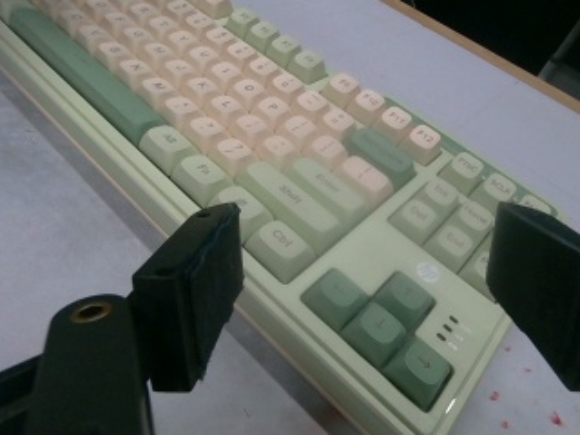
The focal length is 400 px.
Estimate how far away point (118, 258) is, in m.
0.160
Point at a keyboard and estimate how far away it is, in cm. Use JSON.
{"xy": [209, 109], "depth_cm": 19.6}
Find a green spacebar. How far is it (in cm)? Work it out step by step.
Position in the image: (102, 87)
Edges: (72, 85), (96, 59)
Apparent span = √((96 - 72)² + (85 - 59)²) = 35 px
Real span ≈ 1.7 cm
Distance from the camera = focal length × real span / apparent span = 400 × 1.7 / 35 = 19.4 cm
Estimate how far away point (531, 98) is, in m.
0.379
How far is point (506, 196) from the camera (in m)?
0.192
